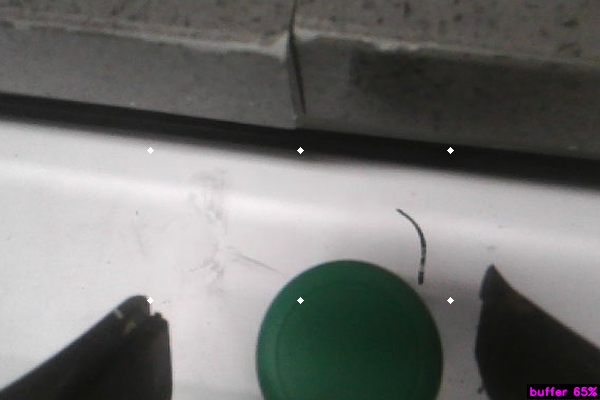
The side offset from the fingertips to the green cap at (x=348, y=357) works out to 0.005 meters to the right.
